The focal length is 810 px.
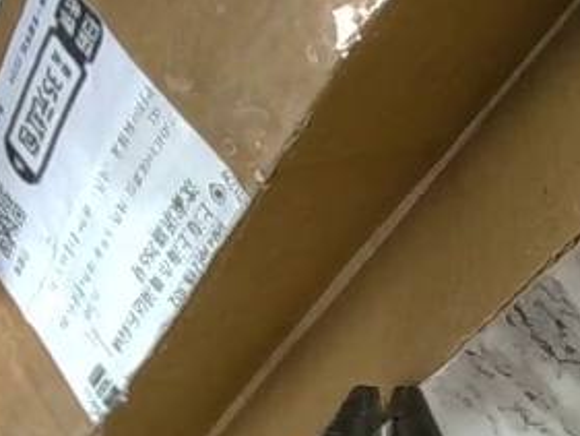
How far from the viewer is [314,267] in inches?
7.06

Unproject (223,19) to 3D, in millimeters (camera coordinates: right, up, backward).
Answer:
(-10, 32, -138)

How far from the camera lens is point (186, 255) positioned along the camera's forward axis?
15.5cm

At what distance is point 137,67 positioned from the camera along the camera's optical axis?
15.3 cm

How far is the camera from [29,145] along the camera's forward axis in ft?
0.585

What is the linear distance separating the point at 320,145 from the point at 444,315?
0.041m

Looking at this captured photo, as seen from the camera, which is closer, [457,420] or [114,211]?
[114,211]

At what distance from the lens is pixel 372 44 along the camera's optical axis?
4.92 inches

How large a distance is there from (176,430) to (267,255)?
2.93 inches

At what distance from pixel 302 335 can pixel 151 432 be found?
4.4cm

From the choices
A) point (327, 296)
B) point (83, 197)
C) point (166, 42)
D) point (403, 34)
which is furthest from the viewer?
point (327, 296)

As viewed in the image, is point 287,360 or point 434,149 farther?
point 287,360

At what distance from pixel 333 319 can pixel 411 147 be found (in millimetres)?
52

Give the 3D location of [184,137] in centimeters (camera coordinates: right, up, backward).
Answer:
(-1.8, 1.4, -14.9)

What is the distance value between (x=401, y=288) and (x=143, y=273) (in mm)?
52

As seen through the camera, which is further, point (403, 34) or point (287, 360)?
point (287, 360)

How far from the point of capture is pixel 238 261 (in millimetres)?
156

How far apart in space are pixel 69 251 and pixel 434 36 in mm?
90

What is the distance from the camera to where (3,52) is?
17.7cm

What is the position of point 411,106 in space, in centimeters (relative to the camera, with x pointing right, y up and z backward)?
(2.2, 2.0, -14.7)

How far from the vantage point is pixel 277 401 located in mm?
204

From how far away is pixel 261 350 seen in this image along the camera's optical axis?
0.656ft

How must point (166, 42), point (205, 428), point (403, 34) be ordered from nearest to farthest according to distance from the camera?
point (403, 34)
point (166, 42)
point (205, 428)
